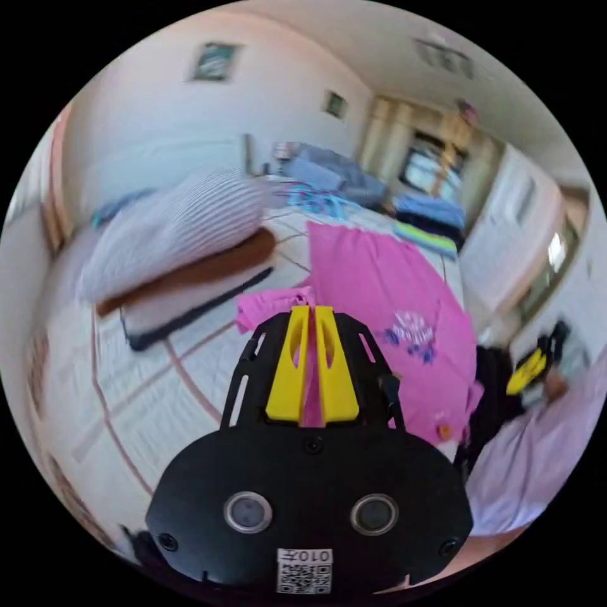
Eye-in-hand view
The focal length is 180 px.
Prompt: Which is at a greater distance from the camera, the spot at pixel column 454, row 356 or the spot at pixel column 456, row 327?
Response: spot at pixel column 456, row 327

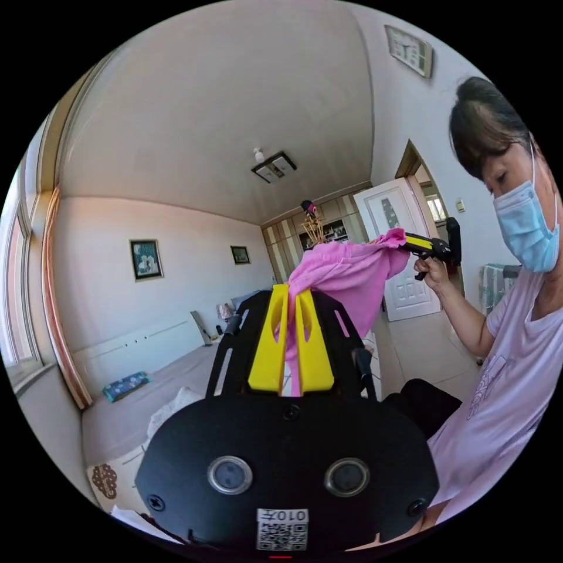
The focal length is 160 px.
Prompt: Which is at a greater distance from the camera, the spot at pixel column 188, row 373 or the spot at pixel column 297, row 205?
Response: spot at pixel column 297, row 205

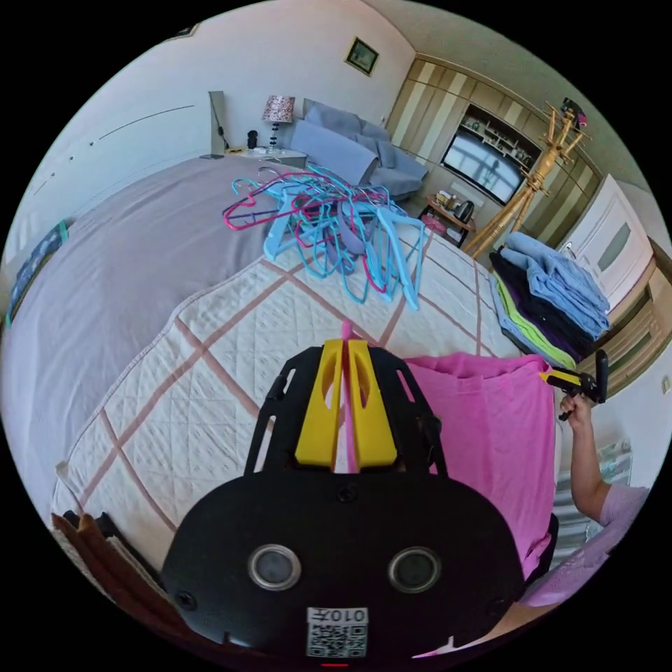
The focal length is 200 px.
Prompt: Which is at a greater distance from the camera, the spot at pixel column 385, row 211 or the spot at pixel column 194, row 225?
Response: spot at pixel column 385, row 211

